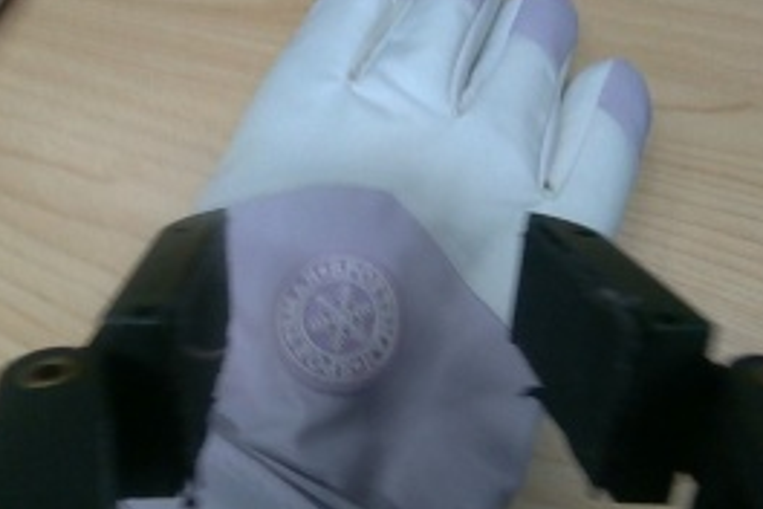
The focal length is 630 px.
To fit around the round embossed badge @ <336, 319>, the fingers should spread 2.5 cm.
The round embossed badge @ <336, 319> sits 12.6 cm from the camera.
